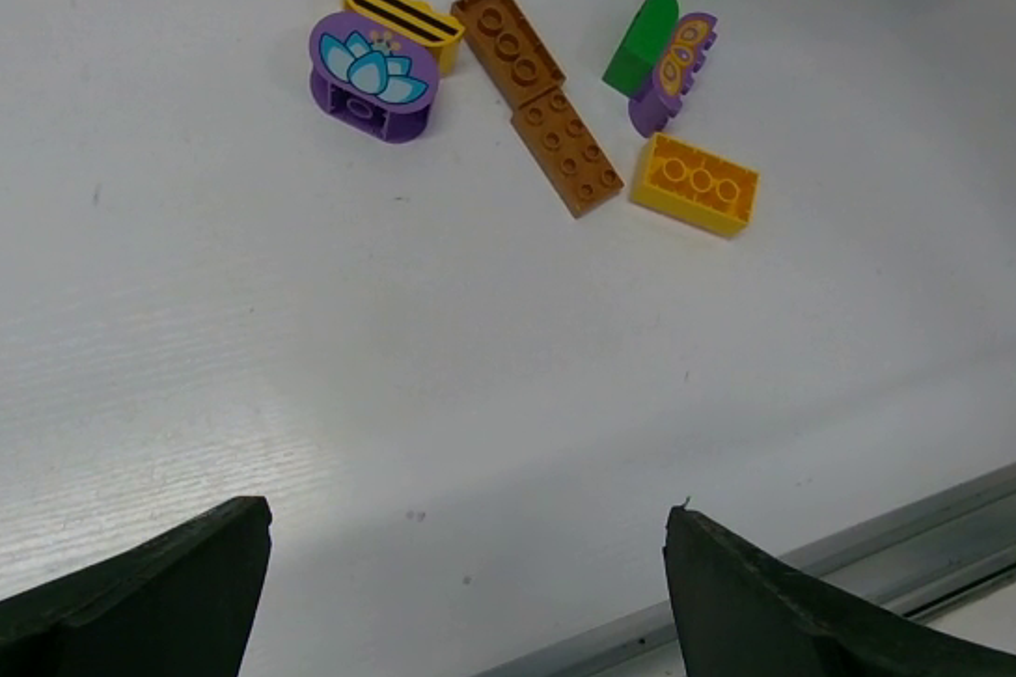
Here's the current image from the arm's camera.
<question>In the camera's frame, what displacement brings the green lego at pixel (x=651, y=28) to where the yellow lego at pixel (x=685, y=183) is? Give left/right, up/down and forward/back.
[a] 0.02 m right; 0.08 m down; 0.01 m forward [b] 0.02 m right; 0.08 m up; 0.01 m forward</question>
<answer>[a]</answer>
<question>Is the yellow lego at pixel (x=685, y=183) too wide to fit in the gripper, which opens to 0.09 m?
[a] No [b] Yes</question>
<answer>[a]</answer>
